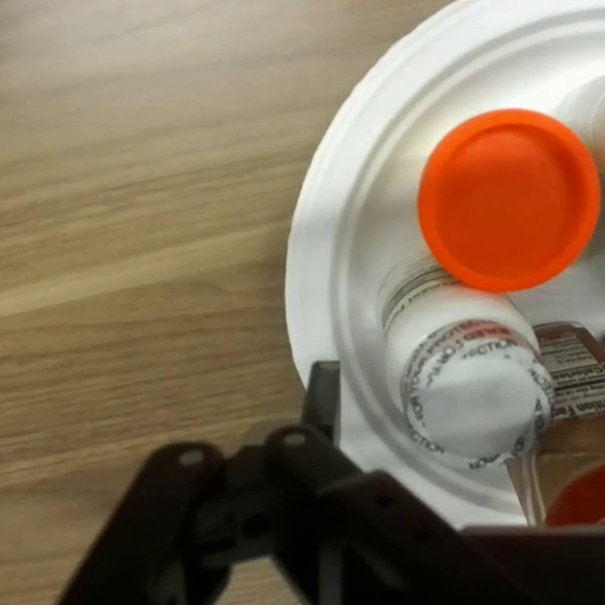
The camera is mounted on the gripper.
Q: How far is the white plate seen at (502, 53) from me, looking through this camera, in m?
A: 0.201
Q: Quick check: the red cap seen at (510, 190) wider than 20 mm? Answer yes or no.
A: yes
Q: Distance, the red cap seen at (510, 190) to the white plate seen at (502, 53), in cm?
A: 5.8
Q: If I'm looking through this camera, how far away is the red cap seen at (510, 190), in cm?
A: 17.3
